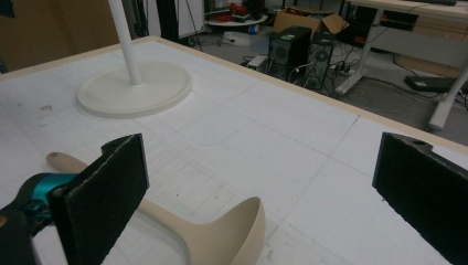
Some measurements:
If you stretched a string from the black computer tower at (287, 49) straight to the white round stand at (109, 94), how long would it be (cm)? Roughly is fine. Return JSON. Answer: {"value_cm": 143}
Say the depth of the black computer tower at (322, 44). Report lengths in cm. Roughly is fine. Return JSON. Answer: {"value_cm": 161}
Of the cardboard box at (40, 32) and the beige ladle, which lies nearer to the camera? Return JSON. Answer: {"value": "beige ladle"}
